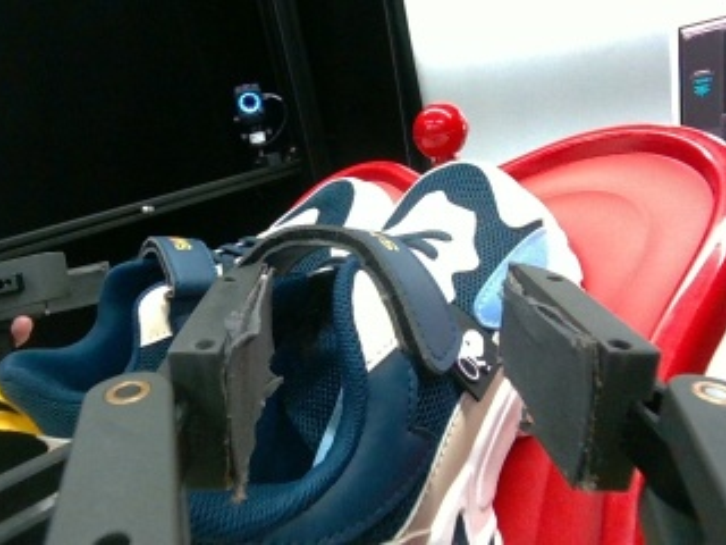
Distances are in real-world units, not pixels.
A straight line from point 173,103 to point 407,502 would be 49.9 inches long.
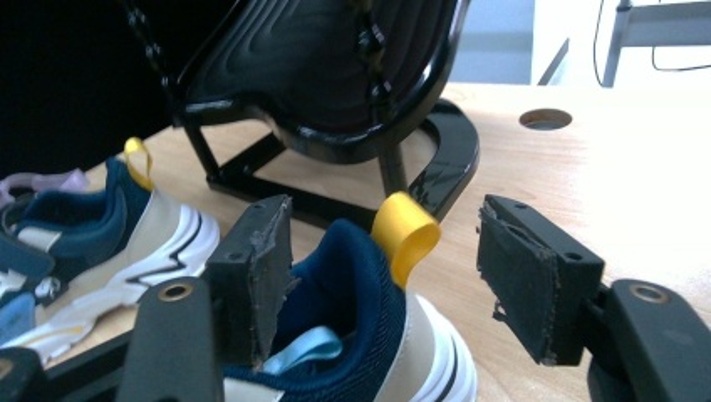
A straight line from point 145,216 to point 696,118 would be 18.6 inches long.
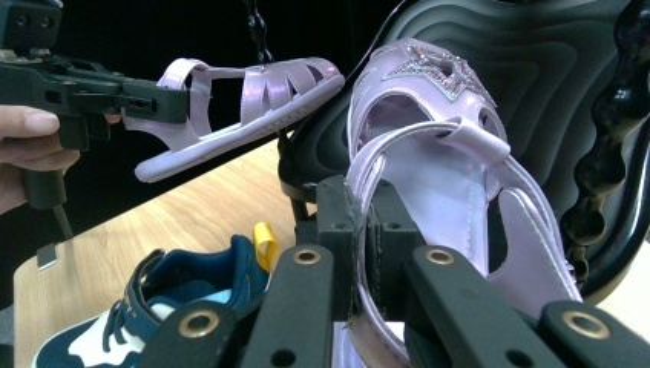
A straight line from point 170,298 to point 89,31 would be 34.8 inches long.
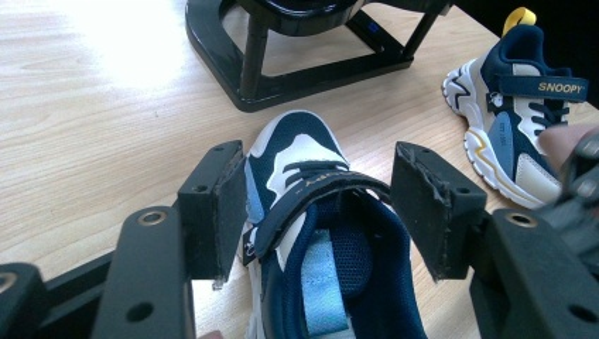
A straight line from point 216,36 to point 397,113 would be 8.6 inches long.
